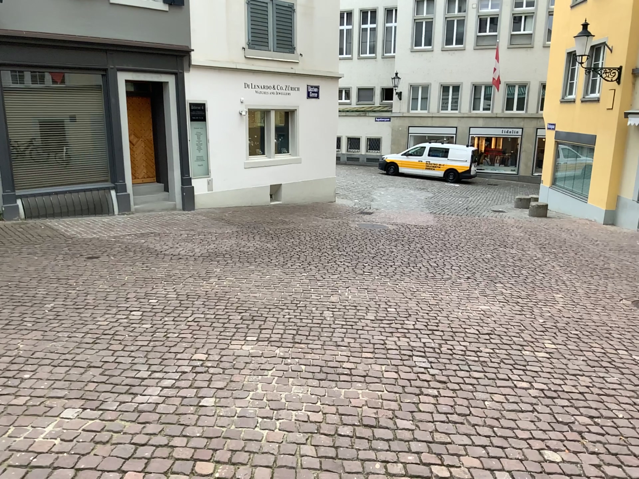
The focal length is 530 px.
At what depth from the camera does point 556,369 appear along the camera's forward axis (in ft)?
13.5

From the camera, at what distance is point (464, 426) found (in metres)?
3.10

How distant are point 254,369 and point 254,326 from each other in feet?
3.55

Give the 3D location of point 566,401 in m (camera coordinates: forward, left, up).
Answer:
(3.53, -1.67, -1.07)

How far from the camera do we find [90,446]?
2.65 meters

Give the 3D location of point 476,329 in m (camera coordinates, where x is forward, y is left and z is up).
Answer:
(5.00, -1.53, -0.84)

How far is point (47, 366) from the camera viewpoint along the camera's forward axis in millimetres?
3629

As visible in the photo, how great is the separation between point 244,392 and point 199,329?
4.67 feet

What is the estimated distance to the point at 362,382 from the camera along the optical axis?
361 centimetres

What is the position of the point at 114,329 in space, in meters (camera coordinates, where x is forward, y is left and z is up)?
(4.58, 1.72, -0.77)

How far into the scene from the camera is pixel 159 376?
3.53m

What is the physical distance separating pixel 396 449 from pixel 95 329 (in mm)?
2928

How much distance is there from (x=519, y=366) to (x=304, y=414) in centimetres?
192

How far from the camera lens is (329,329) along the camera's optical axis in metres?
4.82

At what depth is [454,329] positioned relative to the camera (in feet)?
16.3

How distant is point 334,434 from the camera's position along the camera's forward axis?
2902 mm

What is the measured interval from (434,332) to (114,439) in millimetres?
3017
